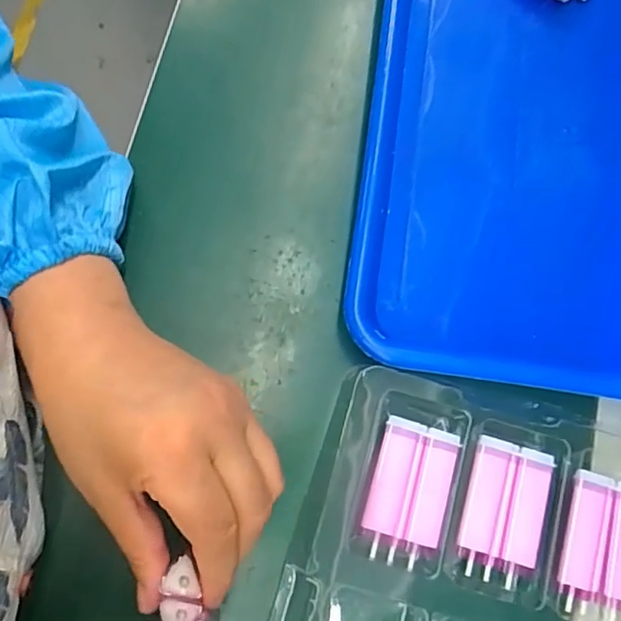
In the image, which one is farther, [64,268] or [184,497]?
[64,268]

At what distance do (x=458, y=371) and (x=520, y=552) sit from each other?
0.312 ft

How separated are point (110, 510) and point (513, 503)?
0.651 feet

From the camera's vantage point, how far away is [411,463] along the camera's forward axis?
28.7 cm

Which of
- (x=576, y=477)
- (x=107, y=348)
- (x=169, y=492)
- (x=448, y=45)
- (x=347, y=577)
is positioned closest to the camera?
(x=169, y=492)

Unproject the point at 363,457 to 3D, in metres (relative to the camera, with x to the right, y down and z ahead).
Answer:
(0.026, 0.075, 0.284)

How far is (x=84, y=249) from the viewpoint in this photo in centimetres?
26.5

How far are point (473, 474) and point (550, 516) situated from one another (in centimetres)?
4.4

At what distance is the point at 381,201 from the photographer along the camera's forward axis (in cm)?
34.3

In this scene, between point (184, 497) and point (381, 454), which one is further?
point (381, 454)

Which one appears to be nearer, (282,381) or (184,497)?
(184,497)

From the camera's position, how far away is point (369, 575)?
273mm

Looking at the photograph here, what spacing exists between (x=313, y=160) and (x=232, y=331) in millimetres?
118

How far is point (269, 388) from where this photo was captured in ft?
1.015

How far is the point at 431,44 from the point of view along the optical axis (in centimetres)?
38.2

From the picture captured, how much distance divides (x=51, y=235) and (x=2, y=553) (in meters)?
0.138

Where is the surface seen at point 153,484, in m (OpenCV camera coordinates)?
(-0.059, 0.066, 0.207)

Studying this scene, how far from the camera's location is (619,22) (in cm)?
37.9

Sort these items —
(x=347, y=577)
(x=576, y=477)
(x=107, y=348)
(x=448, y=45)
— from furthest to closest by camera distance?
(x=448, y=45)
(x=576, y=477)
(x=347, y=577)
(x=107, y=348)

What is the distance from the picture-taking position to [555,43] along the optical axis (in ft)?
1.251

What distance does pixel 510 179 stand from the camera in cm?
38.3

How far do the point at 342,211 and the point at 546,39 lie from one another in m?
0.183

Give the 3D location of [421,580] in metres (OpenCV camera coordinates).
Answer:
(0.054, 0.133, 0.276)
